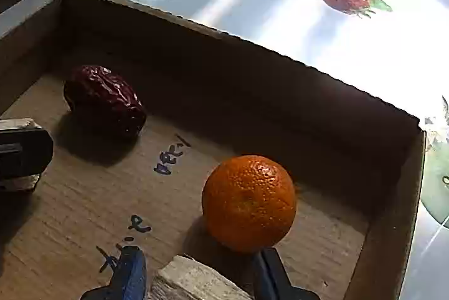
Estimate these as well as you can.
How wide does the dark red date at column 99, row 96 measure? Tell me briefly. About 27 mm, judging by the image.
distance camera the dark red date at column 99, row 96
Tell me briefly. 165 mm, roughly.
